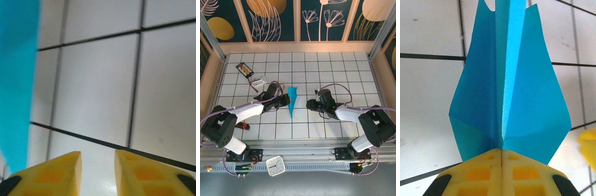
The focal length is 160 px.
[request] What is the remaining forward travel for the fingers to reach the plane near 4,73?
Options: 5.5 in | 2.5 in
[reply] 2.5 in
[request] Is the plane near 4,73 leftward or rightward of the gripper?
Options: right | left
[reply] left
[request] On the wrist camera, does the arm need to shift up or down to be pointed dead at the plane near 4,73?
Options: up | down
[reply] up
